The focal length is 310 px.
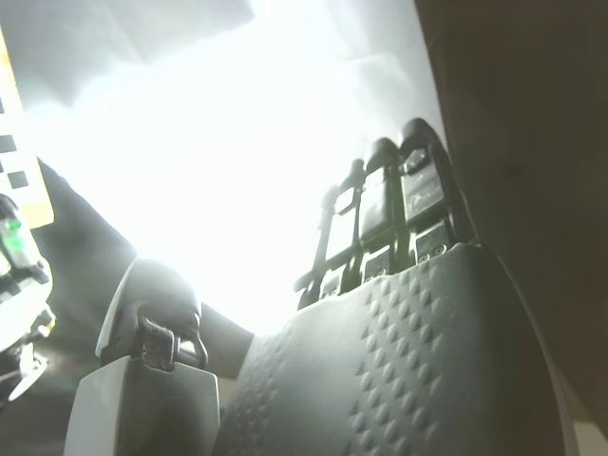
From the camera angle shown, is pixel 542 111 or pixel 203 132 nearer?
pixel 542 111

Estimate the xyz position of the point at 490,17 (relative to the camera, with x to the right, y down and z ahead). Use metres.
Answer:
(0.118, -0.161, 0.220)

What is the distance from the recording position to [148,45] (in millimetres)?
360

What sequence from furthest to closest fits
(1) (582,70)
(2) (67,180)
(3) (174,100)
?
(2) (67,180) → (3) (174,100) → (1) (582,70)

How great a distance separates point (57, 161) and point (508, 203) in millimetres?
712

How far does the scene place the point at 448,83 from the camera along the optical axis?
255 millimetres

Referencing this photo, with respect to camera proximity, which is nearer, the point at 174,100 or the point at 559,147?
the point at 559,147

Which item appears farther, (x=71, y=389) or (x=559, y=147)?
(x=71, y=389)

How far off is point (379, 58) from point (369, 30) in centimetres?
2.1

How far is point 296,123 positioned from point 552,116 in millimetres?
247

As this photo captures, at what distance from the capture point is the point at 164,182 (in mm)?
517

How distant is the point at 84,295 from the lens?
0.77 metres

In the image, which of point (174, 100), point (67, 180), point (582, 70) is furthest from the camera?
point (67, 180)

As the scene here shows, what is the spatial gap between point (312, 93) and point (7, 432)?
1.04 metres

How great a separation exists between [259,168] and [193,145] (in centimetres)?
10.2

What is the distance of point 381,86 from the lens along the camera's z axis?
268 millimetres

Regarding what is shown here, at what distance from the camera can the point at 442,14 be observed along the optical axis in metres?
0.22

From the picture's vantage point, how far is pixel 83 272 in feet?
2.50

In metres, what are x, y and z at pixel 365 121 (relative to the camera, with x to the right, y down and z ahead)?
(0.039, -0.118, 0.305)

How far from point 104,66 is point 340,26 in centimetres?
33.4

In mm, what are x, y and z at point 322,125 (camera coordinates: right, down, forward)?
(-3, -128, 343)

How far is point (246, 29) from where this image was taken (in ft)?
1.03

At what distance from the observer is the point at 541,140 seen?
0.887 ft
